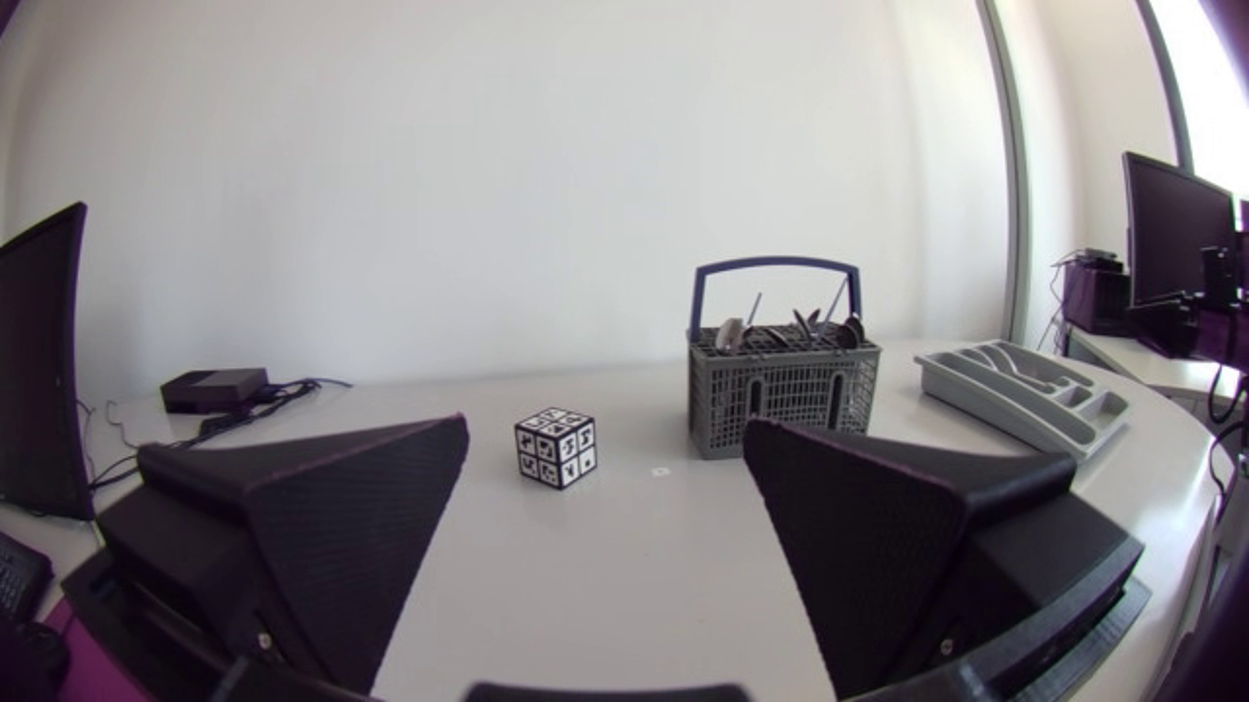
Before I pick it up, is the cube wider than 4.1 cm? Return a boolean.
True
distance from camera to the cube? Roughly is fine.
Around 42 cm.
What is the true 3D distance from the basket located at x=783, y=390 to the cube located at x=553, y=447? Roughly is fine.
Around 25 cm.
